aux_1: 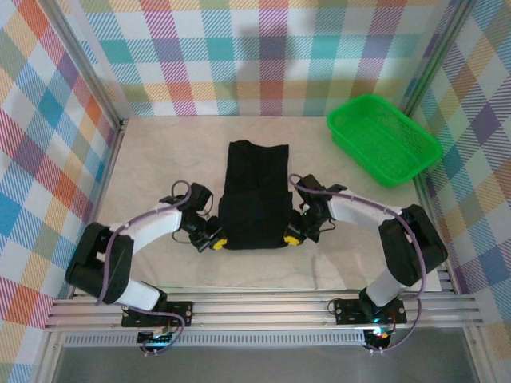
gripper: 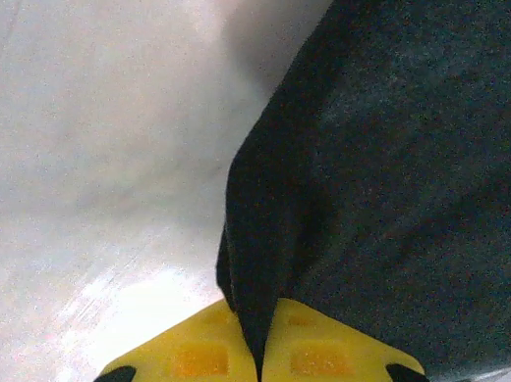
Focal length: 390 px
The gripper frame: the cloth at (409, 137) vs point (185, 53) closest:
point (185, 53)
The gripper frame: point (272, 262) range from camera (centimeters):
8.9
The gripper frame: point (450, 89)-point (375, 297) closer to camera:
point (450, 89)
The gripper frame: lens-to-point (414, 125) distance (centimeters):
10.1
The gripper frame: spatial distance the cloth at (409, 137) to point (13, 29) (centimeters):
9.2
